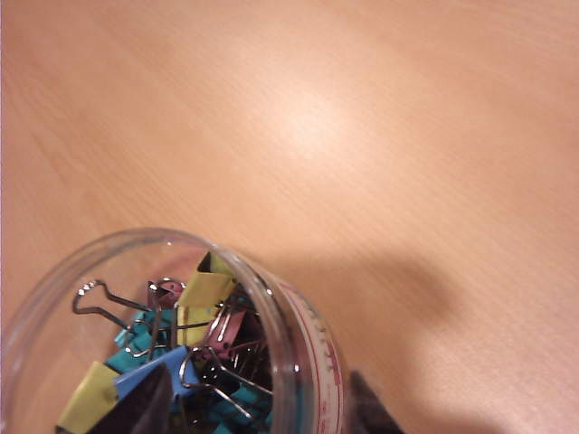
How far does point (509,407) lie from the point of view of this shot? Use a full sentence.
The scene depth at point (509,407) is 5.4 inches.
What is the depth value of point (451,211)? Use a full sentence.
Point (451,211) is at a depth of 6.5 inches.
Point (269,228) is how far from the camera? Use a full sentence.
Along the camera's viewing axis, point (269,228) is 7.5 inches out.
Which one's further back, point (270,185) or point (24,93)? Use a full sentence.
Between point (24,93) and point (270,185), the one that lies farther from the camera is point (24,93).
